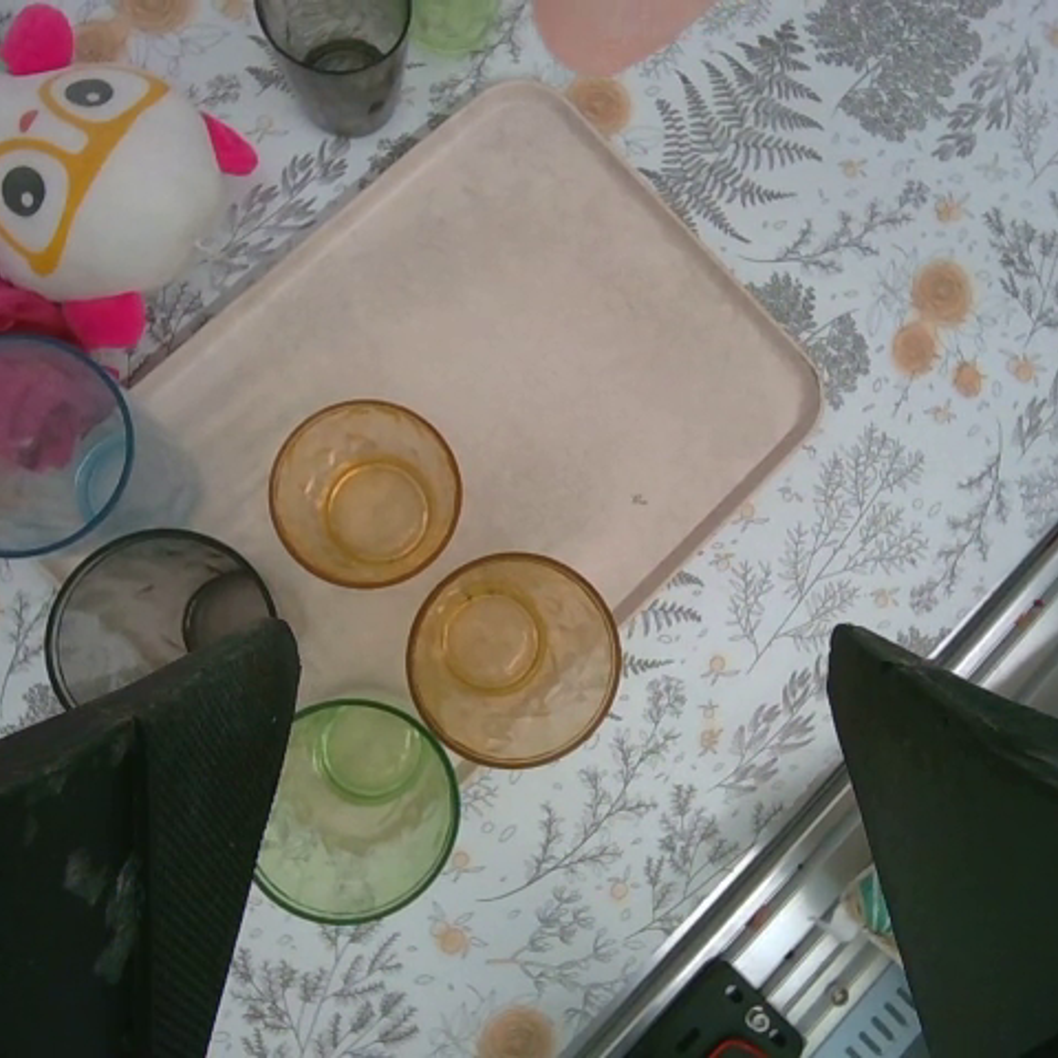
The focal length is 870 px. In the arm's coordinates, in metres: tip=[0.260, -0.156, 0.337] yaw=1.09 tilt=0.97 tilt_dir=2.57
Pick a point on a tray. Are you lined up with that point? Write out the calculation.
Tray: at (508, 287)
Going straight down, the gripper lands at: (490, 621)
Offset right in the image ≈ 0.009 m
Offset up in the image ≈ 0.186 m
Image right, in the arm's axes = (cos(yaw), sin(yaw)) = (cos(1.09), sin(1.09)) = (0.462, 0.887)
Image up, in the arm's axes = (-sin(yaw), cos(yaw)) = (-0.887, 0.462)
Move = offset right * image right + offset up * image up = 0.009 * (0.462, 0.887) + 0.186 * (-0.887, 0.462) = (-0.161, 0.094) m
Goal = tip + move = (0.260, -0.156) + (-0.161, 0.094) = (0.099, -0.062) m
Distance to move = sqrt((-0.161)^2 + 0.094^2) = 0.186 m
Lined up (within 0.02 m)? 0.186 >= 0.02, so no
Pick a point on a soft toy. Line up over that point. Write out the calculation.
Soft toy: at (82, 170)
Going straight down, the gripper lands at: (490, 621)
Offset right in the image ≈ -0.186 m
Offset up in the image ≈ 0.201 m
Image right, in the arm's axes = (cos(yaw), sin(yaw)) = (cos(1.09), sin(1.09)) = (0.462, 0.887)
Image up, in the arm's axes = (-sin(yaw), cos(yaw)) = (-0.887, 0.462)
Move = offset right * image right + offset up * image up = -0.186 * (0.462, 0.887) + 0.201 * (-0.887, 0.462) = (-0.264, -0.072) m
Goal = tip + move = (0.260, -0.156) + (-0.264, -0.072) = (-0.004, -0.228) m
Distance to move = sqrt((-0.264)^2 + (-0.072)^2) = 0.274 m
Lined up to begin with (within 0.02 m)? 0.274 >= 0.02, so no
